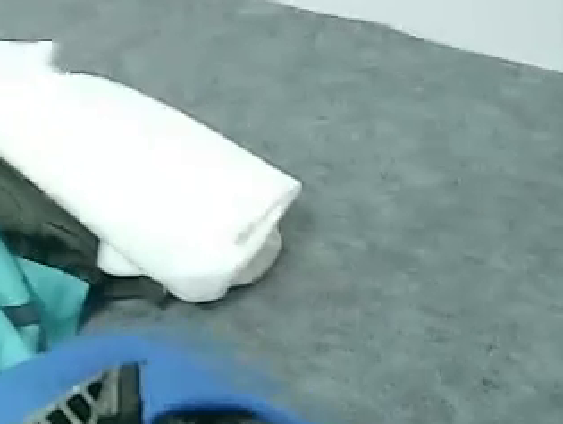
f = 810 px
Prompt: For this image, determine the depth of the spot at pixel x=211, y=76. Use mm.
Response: That's 479 mm.

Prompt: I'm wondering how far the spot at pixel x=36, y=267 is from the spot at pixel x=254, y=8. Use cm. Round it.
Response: Looks like 26 cm.

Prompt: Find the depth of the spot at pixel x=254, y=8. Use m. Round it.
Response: The depth is 0.53 m.

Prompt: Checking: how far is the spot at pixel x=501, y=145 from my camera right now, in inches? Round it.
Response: Somewhere near 18 in.

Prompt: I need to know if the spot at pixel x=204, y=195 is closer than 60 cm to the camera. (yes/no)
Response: Yes

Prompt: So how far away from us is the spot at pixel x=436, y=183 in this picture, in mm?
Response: Its depth is about 433 mm.

